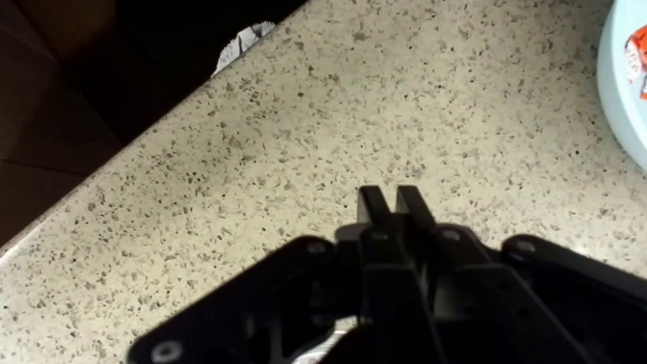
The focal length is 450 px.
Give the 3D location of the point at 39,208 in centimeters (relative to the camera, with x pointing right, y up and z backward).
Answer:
(-34.2, -3.2, -53.9)

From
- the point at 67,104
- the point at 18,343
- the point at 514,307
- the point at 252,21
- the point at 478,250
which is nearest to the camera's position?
the point at 514,307

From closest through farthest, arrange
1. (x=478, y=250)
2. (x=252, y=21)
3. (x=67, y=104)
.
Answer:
(x=478, y=250) → (x=67, y=104) → (x=252, y=21)

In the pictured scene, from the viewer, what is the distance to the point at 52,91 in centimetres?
93.2

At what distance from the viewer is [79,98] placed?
1088 mm

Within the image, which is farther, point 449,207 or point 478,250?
point 449,207

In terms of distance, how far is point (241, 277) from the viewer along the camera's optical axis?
0.108 m

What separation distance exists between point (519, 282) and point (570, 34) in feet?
0.882

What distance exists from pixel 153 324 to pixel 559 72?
0.315 meters

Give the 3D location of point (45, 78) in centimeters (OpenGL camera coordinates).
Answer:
(-59.6, 22.1, -95.4)

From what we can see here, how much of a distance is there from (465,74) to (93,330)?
0.299 meters

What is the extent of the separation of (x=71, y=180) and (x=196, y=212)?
19.07 inches

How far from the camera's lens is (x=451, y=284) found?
0.364 ft

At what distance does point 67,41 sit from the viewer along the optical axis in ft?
3.880

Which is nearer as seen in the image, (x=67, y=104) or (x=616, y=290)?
(x=616, y=290)

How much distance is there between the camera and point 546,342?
80mm

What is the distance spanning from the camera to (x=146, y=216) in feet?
0.989

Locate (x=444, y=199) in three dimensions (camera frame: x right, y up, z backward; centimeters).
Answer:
(7.9, -1.1, -30.0)

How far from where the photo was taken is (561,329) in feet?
0.275

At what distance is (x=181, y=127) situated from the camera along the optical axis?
0.307m

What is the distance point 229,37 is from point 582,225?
3.428 feet

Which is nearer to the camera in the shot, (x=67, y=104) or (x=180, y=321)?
(x=180, y=321)

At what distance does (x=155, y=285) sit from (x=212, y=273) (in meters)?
0.039
